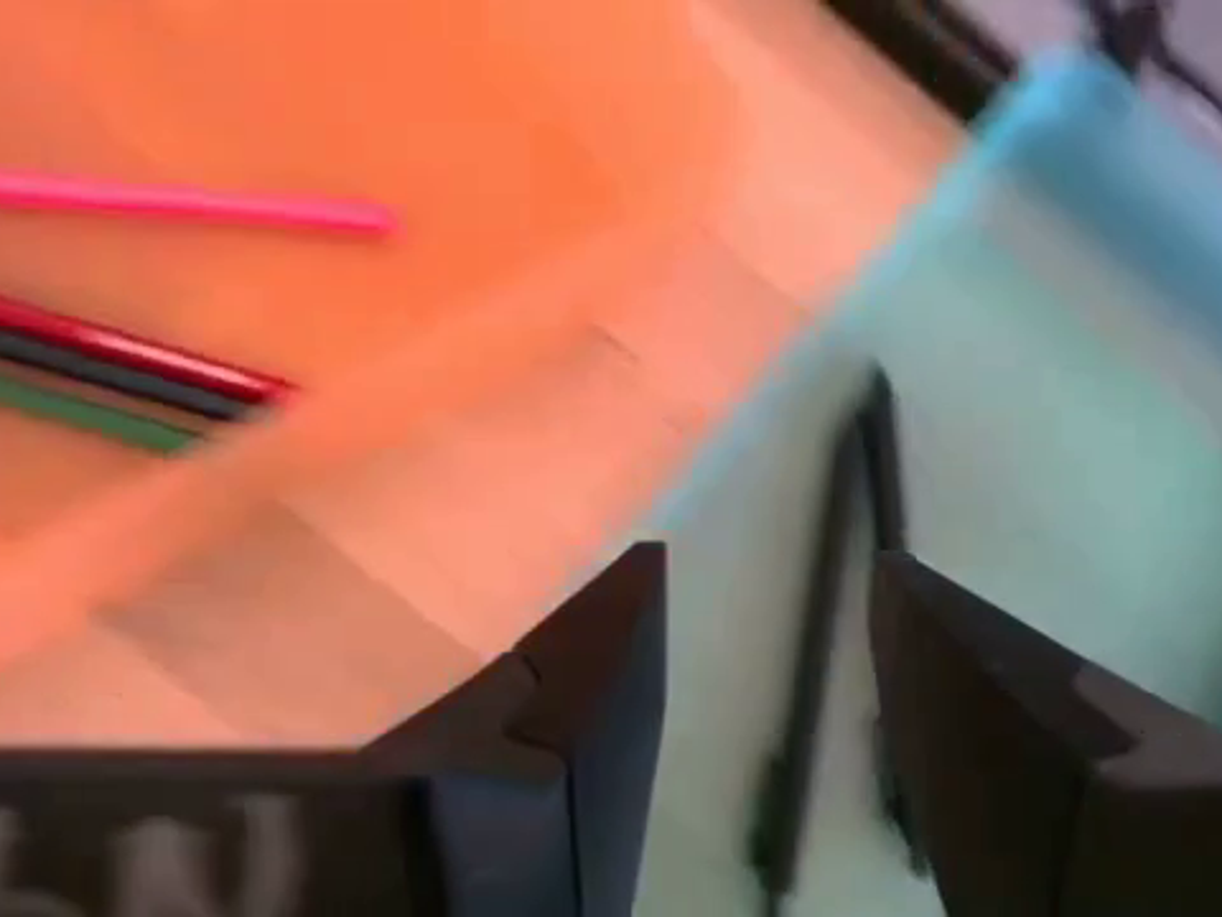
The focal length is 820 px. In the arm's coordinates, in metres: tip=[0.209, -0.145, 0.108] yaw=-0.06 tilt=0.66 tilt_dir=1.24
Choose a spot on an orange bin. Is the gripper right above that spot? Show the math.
Orange bin: pixel (515, 115)
Spot straight below the gripper: (636, 638)
Gap right in the picture: about -0.041 m
Gap up in the picture: about 0.155 m
Picture right, in the arm's axes = (cos(yaw), sin(yaw)) = (cos(-0.06), sin(-0.06)) = (0.998, -0.060)
Picture up, in the arm's axes = (-sin(yaw), cos(yaw)) = (0.060, 0.998)
Move = gap right * picture right + gap up * picture up = -0.041 * (0.998, -0.060) + 0.155 * (0.060, 0.998) = (-0.032, 0.157) m
Target = tip + move = (0.209, -0.145) + (-0.032, 0.157) = (0.177, 0.012) m
Length of the move = sqrt((-0.032)^2 + 0.157^2) = 0.160 m
Lined up (within 0.02 m)? 0.160 >= 0.02, so no
